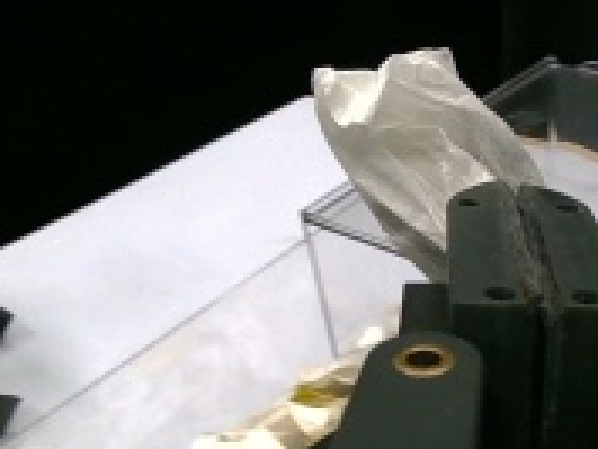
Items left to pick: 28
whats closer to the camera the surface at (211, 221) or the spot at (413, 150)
The spot at (413, 150)
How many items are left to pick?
There are 28 items left to pick.
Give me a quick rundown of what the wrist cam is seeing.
Dark gripper jaws are in the foreground at the lower right, with a crumpled, whitish, papery item at their tips. Behind and below is a clear plastic bin with more pale crumpled material visible through it. It's on a white surface against a black background.
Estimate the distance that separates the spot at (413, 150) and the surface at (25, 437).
About 16.2 cm
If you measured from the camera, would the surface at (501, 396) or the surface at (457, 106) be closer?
The surface at (501, 396)
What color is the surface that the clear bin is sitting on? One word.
White
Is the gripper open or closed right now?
The gripper is closed.
